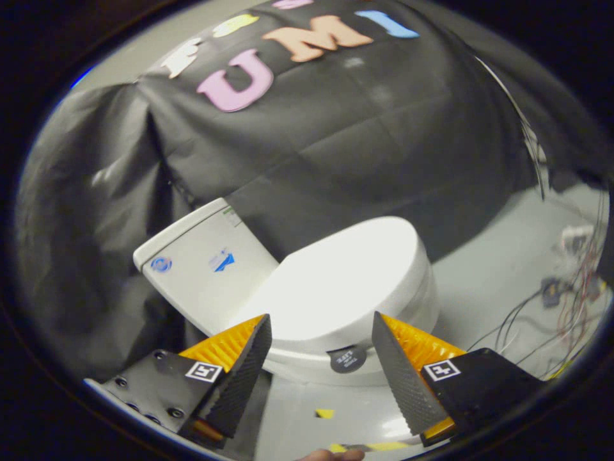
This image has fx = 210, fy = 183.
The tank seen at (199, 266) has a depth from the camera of 46.4 cm.
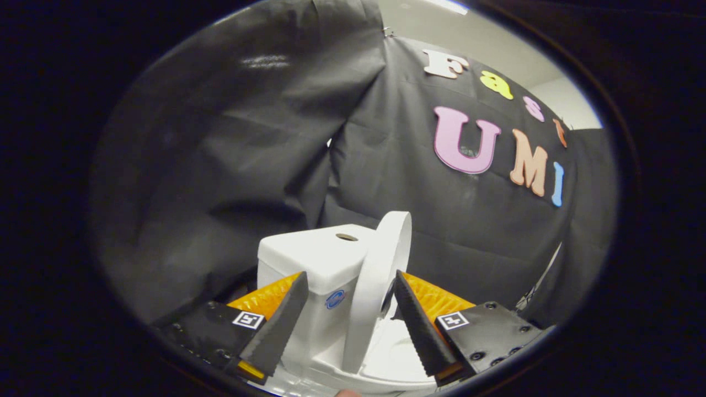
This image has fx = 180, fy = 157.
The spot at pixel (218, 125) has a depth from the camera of 22.7 cm.
